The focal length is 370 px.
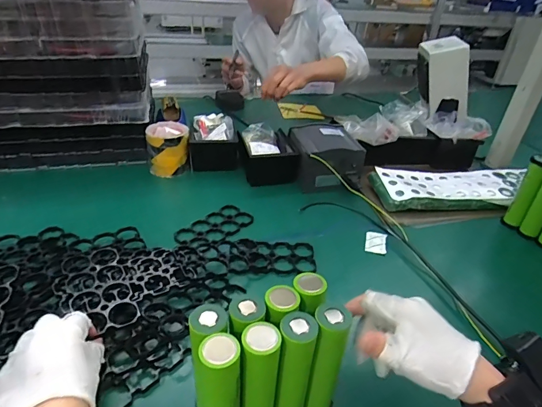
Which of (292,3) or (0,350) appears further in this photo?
(292,3)

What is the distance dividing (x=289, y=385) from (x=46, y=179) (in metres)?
0.68

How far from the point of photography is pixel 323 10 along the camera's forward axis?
117.7 cm

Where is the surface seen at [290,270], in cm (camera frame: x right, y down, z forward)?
(3.0, 10.2, 57.4)

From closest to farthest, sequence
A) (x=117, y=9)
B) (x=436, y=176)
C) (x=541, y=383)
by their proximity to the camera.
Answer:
1. (x=541, y=383)
2. (x=117, y=9)
3. (x=436, y=176)

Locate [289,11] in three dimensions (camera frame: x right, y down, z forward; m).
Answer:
(0.061, -0.631, 1.229)

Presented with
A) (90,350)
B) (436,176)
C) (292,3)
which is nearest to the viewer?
(90,350)

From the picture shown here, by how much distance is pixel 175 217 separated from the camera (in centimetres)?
70.5

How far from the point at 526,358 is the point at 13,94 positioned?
880 mm

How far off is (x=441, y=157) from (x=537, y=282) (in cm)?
36.1

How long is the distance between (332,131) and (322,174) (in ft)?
0.37

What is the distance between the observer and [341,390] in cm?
41.1

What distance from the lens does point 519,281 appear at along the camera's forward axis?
0.60 m

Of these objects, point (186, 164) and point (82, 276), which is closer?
point (82, 276)

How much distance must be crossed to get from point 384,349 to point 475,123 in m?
0.68

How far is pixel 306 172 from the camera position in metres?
0.76

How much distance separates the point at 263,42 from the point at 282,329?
3.989 ft

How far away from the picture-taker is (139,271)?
0.51m

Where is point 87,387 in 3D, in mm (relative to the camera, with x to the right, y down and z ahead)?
(-170, 170, 347)

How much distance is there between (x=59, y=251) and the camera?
562 millimetres

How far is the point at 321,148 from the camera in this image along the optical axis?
2.388 feet

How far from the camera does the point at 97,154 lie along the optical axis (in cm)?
80.4

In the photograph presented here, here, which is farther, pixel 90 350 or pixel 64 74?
pixel 64 74
